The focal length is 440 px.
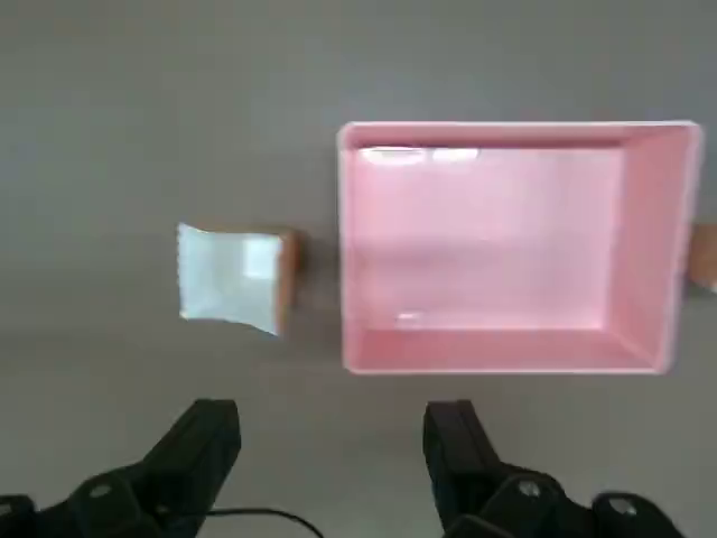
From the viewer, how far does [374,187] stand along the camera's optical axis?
49.5cm

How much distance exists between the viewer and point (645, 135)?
424mm

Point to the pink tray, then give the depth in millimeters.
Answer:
[655,252], 435 millimeters

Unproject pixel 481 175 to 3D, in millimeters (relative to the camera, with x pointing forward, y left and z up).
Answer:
(489, -135, 111)

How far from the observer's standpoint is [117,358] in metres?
0.544

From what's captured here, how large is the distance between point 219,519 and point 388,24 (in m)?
0.658

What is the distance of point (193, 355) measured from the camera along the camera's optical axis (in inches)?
21.33

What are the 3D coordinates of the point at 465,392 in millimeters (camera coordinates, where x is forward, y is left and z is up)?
(544, -130, -150)

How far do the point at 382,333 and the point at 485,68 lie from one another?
318 mm

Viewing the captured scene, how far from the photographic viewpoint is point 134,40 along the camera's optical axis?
0.467 metres

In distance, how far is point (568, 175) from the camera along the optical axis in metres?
0.487

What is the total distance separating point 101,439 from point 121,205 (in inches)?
12.32

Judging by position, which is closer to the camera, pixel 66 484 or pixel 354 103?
pixel 354 103

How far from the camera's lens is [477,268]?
0.510m

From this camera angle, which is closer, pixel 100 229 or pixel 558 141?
pixel 558 141

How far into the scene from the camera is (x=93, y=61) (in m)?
0.472

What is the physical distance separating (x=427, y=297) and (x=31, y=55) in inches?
20.38
